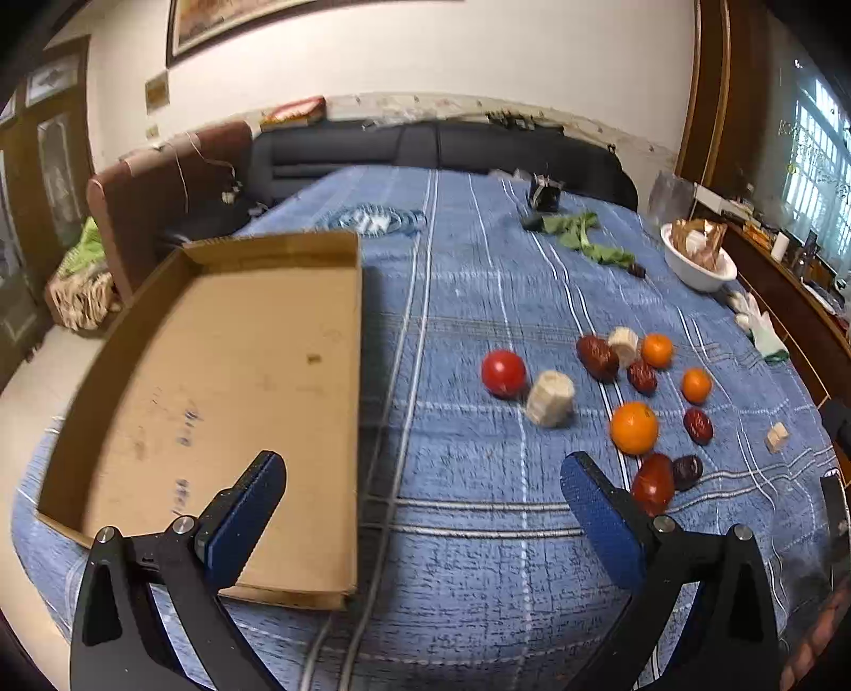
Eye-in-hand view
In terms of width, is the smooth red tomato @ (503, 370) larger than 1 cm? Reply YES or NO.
YES.
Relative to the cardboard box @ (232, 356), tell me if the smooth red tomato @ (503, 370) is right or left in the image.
Right.
